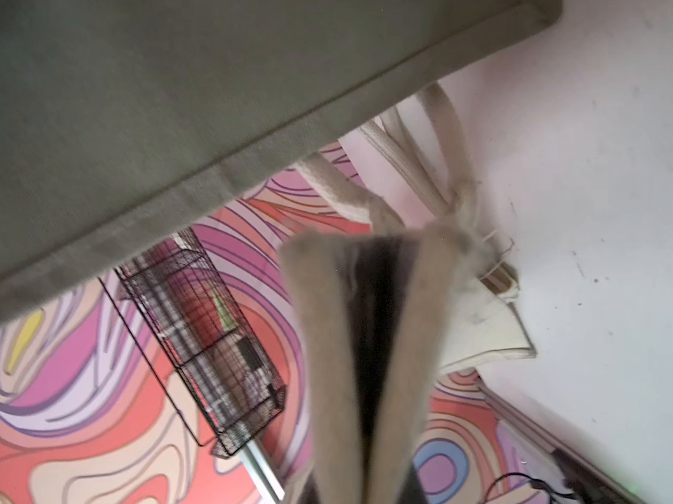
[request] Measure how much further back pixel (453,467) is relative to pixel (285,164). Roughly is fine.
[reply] Roughly 517 mm
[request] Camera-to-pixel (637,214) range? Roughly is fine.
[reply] Roughly 141 mm
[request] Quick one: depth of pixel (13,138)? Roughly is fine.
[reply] Roughly 89 mm
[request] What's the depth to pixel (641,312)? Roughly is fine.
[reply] Roughly 170 mm
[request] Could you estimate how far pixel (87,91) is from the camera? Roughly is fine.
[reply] Roughly 90 mm
